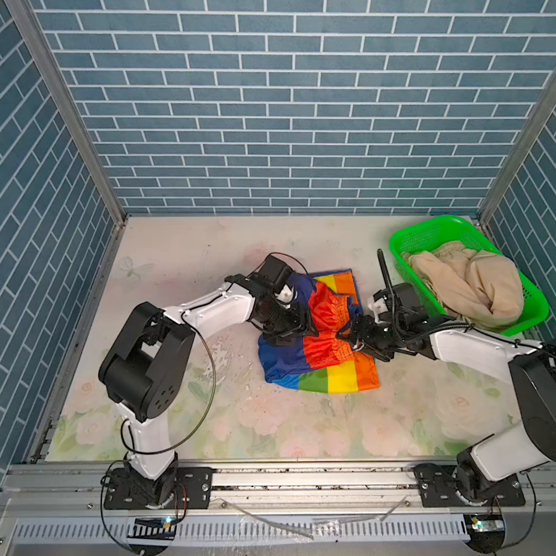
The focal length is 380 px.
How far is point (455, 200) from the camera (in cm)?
124.6
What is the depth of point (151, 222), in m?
1.248
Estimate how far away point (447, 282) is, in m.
1.003
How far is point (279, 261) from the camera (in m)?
0.785
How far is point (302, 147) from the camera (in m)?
1.083
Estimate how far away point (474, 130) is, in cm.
104.6
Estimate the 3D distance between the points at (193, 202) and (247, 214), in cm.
18.0
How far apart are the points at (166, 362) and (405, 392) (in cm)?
60.9
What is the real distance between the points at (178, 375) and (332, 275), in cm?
59.4
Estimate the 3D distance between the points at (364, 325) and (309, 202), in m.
0.536
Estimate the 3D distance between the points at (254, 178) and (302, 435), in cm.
72.3
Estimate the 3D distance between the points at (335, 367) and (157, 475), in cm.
42.2
